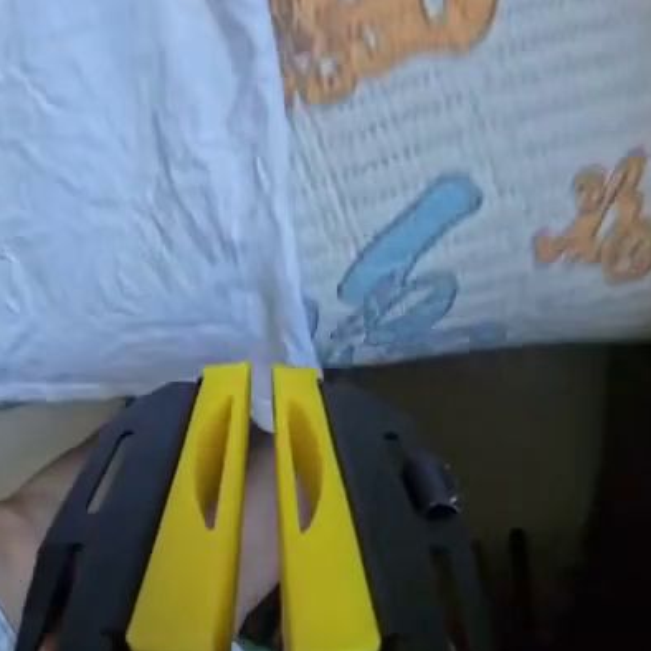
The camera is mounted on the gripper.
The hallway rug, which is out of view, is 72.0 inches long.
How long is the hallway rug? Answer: 72.0 inches
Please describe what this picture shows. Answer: A gripper with yellow fingers and black sides is at the corner of a plain whitish cloth, next to a pale patterned surface with orange and blue designs, with part of a person's skin visible at the lower left.
Which is closer to the camera if you compare pixel (61, 278) and pixel (220, 151)? Answer: Pixel (220, 151)
Is pixel (590, 223) further back in the scene than pixel (106, 304)? Reply YES or NO. Answer: NO
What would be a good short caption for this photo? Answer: Gripper at the corner of white fabric
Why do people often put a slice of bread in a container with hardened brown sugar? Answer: The sugar takes up moisture from the bread and becomes soft again.
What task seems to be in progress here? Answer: Handling or folding cloth
